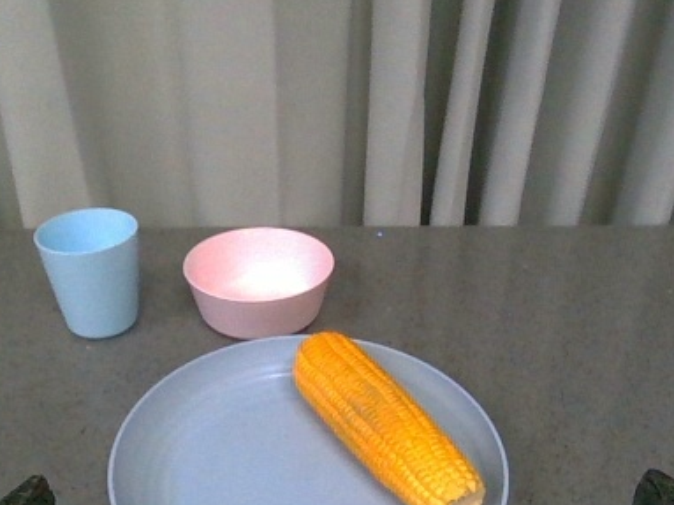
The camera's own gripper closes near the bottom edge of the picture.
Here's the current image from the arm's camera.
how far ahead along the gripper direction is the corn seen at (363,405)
259 mm
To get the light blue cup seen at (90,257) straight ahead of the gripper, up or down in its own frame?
Down
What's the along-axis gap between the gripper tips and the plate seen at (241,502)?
227 mm
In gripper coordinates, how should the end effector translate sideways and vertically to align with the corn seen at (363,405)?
38 mm to the right; 171 mm down
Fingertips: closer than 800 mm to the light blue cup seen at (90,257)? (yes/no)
Yes
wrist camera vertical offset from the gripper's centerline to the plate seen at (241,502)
217 mm down
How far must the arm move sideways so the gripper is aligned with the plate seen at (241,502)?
33 mm to the left
